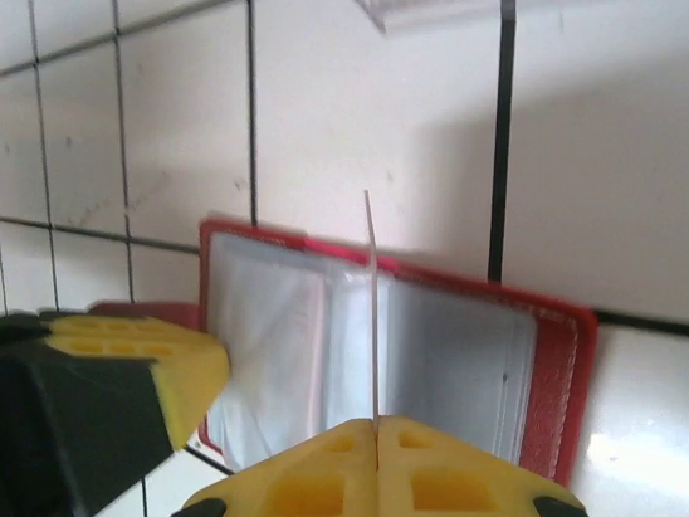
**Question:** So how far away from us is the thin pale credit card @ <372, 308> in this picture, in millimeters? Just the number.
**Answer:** 156

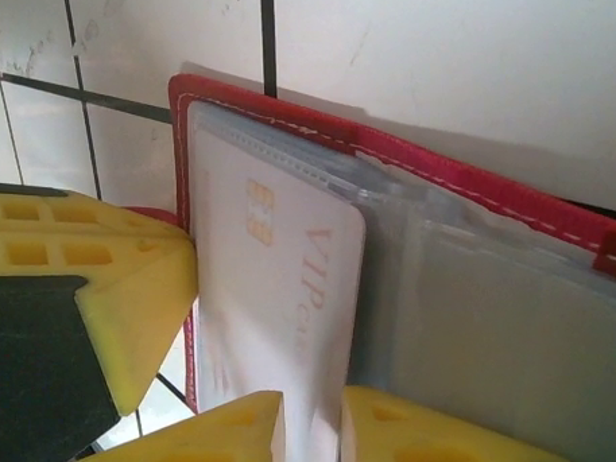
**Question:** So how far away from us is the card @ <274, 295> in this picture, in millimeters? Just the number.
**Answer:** 106

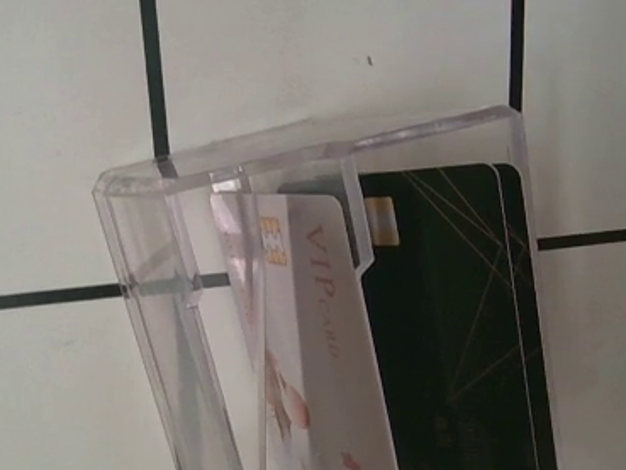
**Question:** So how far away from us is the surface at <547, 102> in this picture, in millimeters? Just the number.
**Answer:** 200

